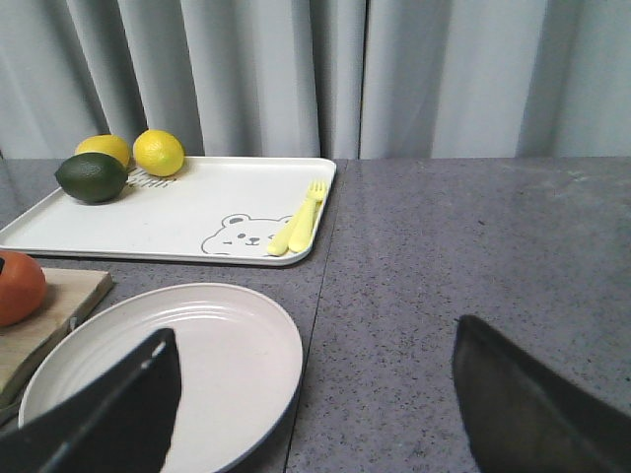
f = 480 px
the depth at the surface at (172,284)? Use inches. about 19.4in
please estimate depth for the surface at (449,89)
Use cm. about 69.0cm
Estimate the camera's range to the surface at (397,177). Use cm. about 67.4cm
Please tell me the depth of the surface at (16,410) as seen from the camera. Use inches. about 14.4in
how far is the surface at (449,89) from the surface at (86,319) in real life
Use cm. about 54.5cm
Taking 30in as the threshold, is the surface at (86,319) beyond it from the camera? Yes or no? no
